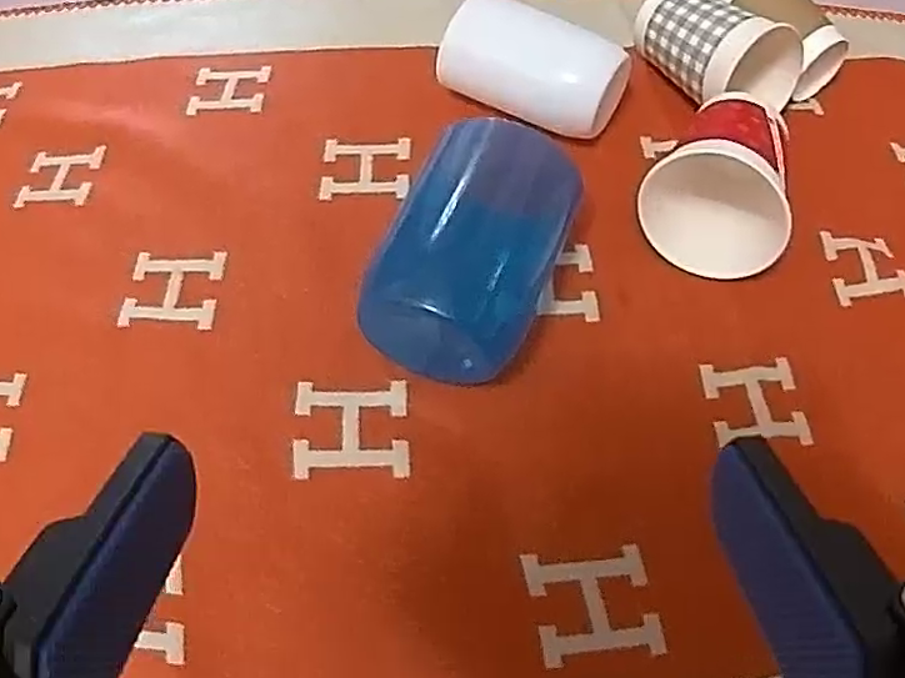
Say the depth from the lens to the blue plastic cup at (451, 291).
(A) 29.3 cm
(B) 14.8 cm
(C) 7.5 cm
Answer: A
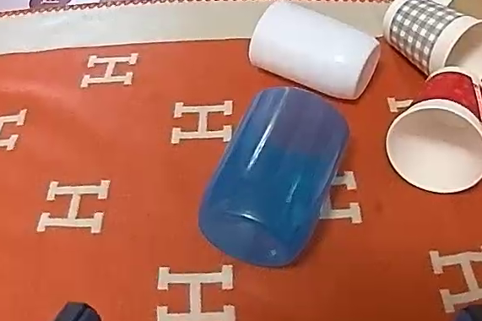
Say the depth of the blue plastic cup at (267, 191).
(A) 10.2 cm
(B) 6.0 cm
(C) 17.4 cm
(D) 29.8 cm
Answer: D
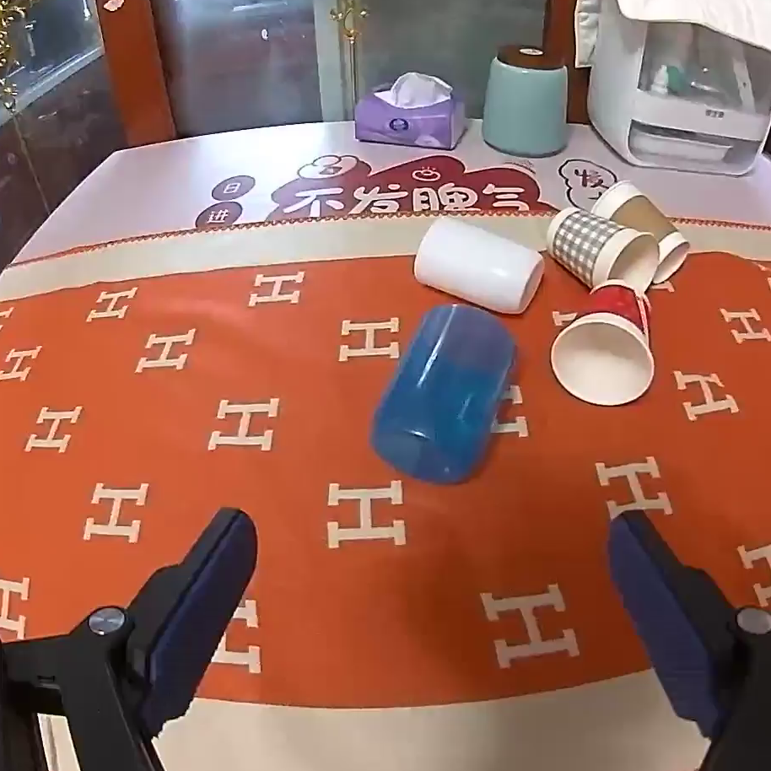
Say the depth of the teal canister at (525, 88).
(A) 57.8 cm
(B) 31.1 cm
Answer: A
